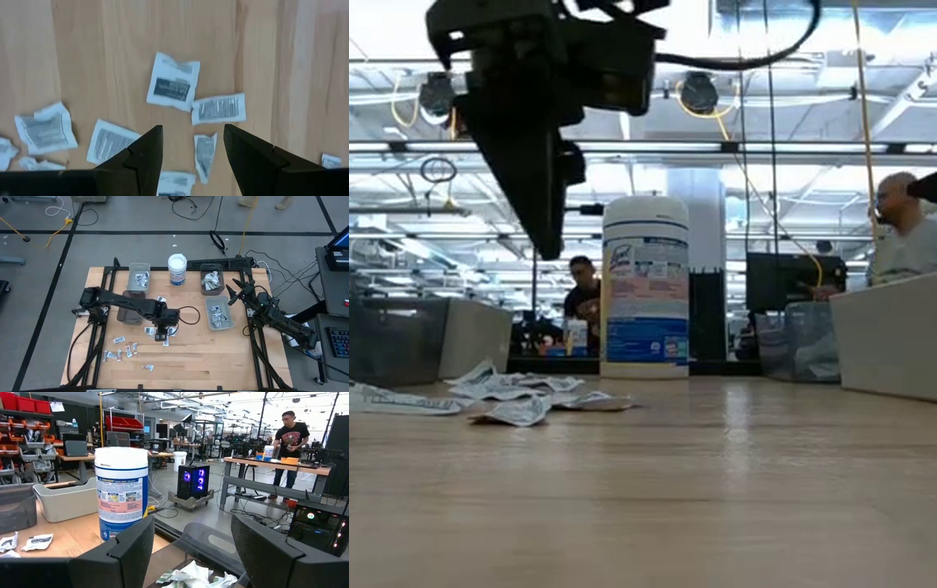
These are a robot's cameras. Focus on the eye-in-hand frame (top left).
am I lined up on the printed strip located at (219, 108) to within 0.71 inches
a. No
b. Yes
a. No
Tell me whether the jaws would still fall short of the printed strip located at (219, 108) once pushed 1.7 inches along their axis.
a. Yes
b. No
a. Yes
